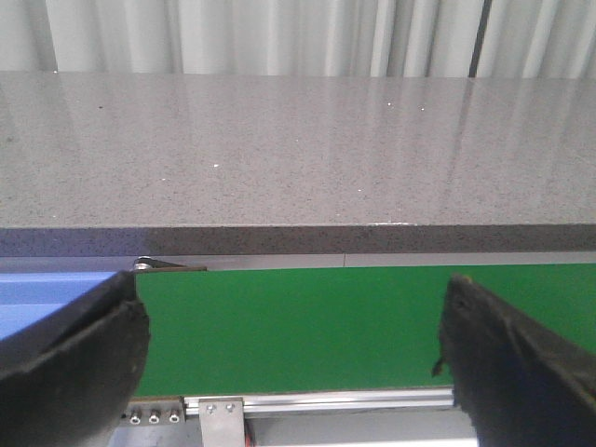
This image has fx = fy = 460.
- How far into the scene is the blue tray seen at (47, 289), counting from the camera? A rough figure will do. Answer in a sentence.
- The blue tray seen at (47, 289) is at a depth of 21 inches.
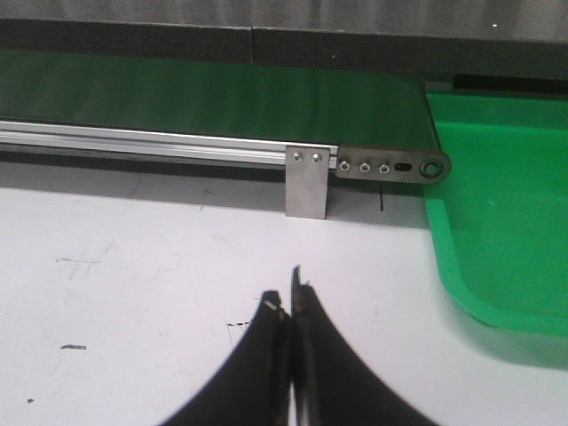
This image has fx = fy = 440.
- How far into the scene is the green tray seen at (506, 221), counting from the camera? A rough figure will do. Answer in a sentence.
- The green tray seen at (506, 221) is at a depth of 14 inches.
